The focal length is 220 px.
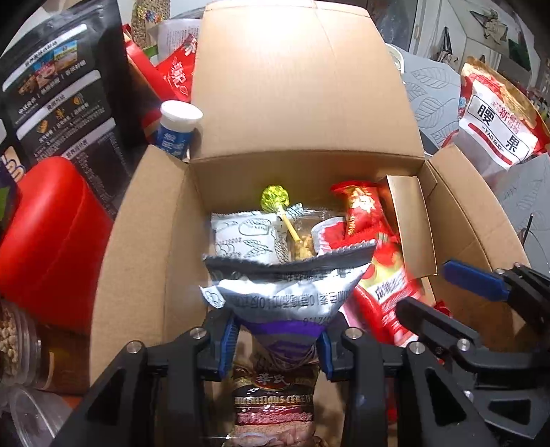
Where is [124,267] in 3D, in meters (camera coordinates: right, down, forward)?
(-0.072, 0.020, 0.085)

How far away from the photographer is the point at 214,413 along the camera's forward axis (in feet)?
0.386

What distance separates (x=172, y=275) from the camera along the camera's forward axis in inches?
4.49

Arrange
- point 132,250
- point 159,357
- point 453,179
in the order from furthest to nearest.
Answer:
point 453,179 → point 132,250 → point 159,357

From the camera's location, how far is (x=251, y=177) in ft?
0.603

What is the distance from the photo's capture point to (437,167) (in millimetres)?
171

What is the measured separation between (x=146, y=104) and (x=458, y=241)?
0.308 meters

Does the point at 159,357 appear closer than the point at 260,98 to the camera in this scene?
Yes

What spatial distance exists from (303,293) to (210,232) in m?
0.152

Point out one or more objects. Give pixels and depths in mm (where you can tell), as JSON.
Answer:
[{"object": "gold carton", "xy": [411, 226], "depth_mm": 171}, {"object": "white-capped bottle", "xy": [178, 126], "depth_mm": 137}, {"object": "silver packet", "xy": [285, 290], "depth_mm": 74}, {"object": "cashew bag", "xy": [502, 123]}, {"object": "green lollipop", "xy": [274, 199], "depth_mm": 183}, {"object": "open cardboard box", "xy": [150, 243], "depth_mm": 105}]

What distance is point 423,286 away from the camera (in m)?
0.185

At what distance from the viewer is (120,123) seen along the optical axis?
139 millimetres

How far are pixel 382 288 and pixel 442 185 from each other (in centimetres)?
12.5

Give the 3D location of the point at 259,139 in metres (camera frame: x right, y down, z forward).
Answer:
(-0.012, -0.068, 0.167)

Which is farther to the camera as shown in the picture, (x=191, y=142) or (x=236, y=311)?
(x=191, y=142)

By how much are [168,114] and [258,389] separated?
0.194 m

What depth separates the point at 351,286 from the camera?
0.079 m

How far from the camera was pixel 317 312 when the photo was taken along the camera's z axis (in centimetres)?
7.4
